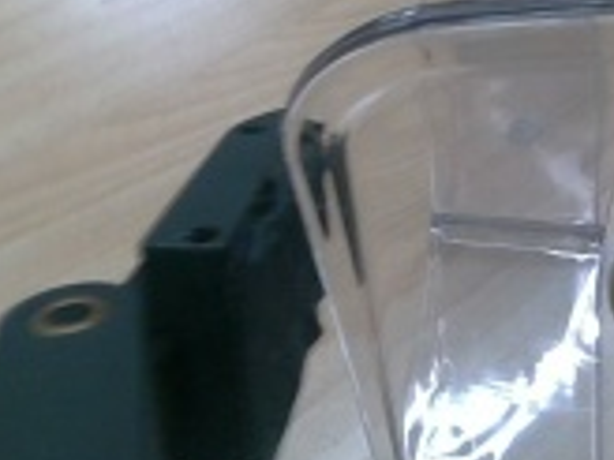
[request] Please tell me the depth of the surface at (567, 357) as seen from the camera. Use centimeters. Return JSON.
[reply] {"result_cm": 19.3}
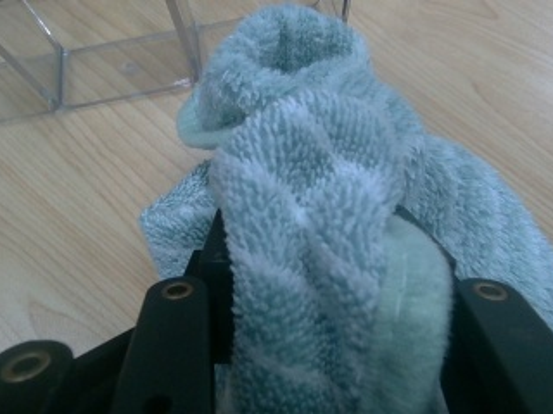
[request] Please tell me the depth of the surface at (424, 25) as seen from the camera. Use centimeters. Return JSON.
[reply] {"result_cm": 21.8}
